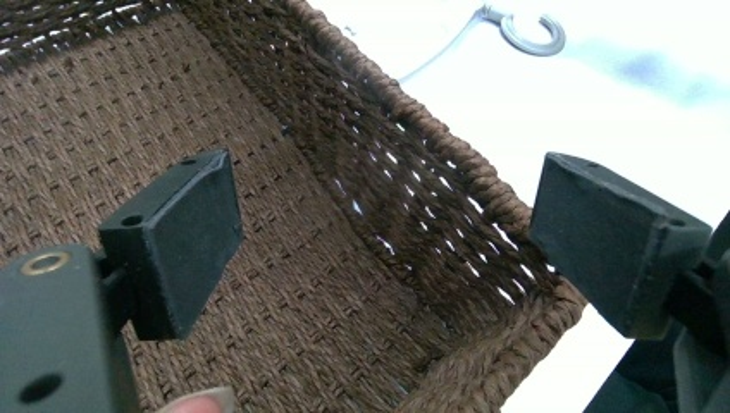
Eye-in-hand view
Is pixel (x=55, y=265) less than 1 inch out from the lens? no
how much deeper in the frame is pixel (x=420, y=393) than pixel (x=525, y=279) 1.7 inches
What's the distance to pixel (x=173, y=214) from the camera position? 2.9 inches
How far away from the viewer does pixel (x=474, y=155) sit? 5.0 inches
